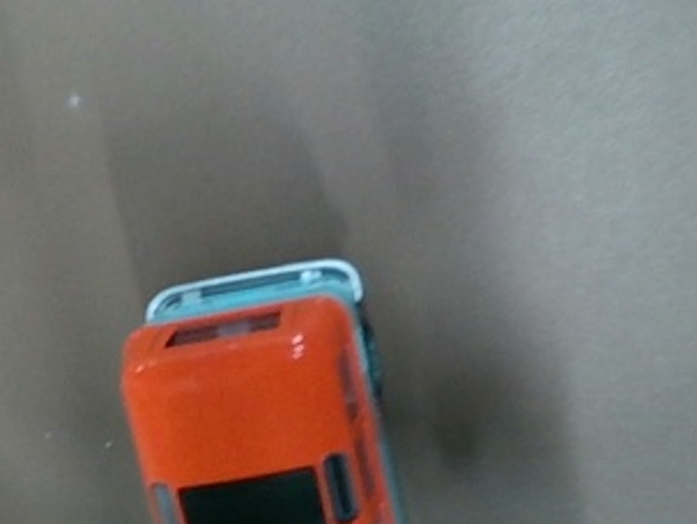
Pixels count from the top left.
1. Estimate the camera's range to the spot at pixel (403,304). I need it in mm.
213 millimeters.
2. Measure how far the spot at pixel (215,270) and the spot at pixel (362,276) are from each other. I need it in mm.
35 millimeters.
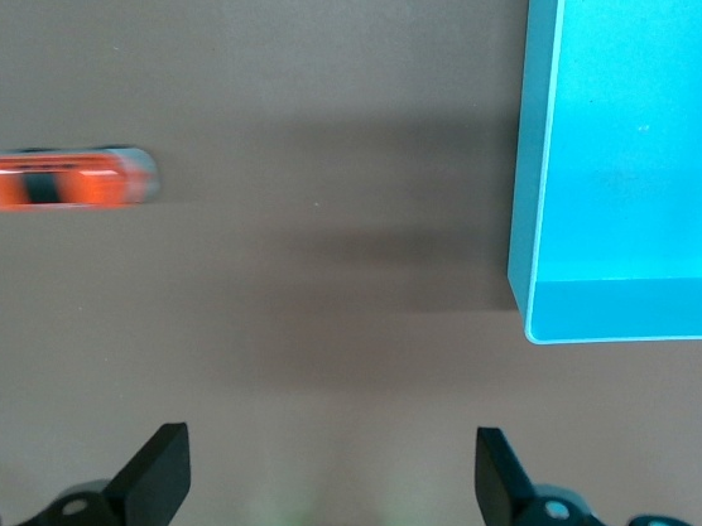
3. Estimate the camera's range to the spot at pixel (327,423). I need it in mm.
575 millimeters.
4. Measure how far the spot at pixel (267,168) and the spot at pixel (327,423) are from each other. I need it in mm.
304 millimeters.
